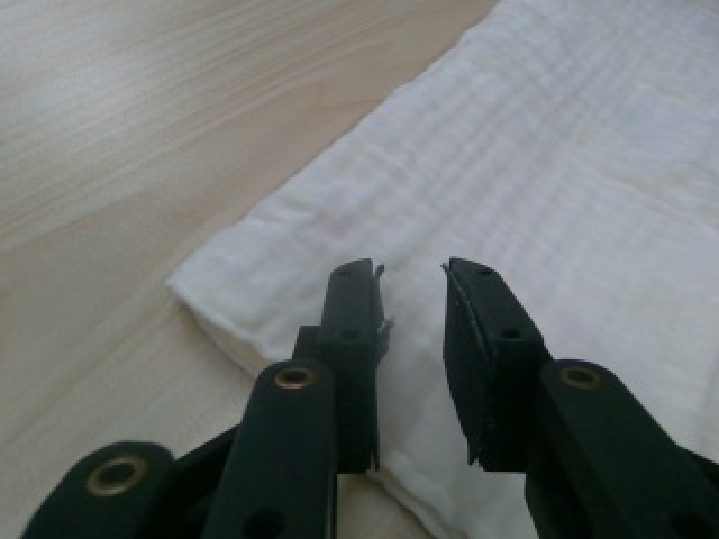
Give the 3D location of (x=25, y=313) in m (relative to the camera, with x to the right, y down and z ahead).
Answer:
(-0.085, 0.011, 0.123)

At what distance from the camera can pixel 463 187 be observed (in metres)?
0.153

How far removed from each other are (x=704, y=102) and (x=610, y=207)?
89 millimetres

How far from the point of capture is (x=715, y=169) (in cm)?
17.6

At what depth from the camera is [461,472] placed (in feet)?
0.304

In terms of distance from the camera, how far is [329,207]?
131 mm

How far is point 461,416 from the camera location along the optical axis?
8.6 cm

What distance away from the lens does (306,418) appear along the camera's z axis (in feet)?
0.200

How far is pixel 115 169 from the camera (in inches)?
5.95

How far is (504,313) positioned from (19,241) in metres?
0.130

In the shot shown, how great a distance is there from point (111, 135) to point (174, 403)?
0.306ft

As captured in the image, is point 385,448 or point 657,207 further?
point 657,207

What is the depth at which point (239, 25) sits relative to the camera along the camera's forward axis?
0.646 ft

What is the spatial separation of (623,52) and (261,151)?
17.0 cm

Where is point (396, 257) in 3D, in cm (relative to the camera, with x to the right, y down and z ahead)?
(1.0, -0.3, 12.6)

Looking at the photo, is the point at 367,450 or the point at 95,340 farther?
the point at 95,340

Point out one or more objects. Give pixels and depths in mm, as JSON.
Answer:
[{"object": "towel", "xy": [585, 169], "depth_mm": 171}]
